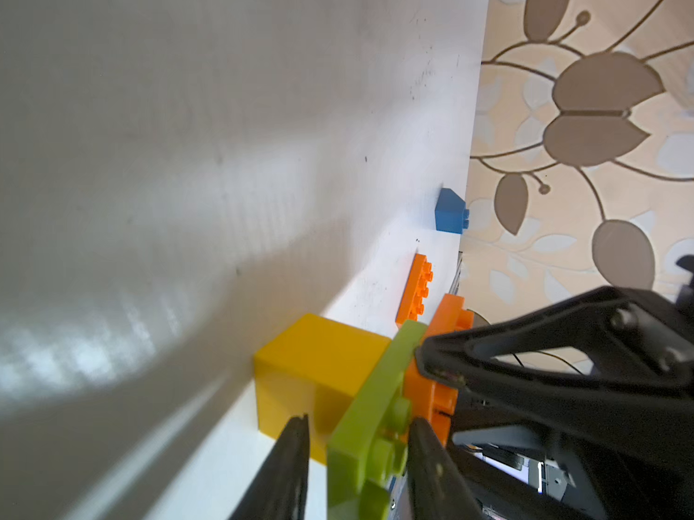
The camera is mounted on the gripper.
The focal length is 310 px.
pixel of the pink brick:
can't see any pink brick
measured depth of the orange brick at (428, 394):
0.094 m
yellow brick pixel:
(316, 365)
